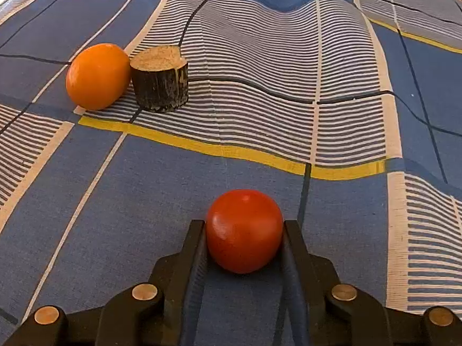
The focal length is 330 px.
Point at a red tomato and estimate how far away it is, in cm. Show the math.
Location: (242, 222)
Edge pixels: (244, 189), (244, 273)
Size in the image = 273 − 189 = 84 px
Real size ≈ 3.0 cm
Distance = focal length × real size / size in the image = 330 × 3.0 / 84 = 11.8 cm
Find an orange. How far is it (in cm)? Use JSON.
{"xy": [97, 76], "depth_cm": 15.9}
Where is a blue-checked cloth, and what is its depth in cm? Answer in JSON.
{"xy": [458, 164], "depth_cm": 15.1}
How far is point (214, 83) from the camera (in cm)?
18.7
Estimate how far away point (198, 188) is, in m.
0.140
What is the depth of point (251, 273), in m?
0.114
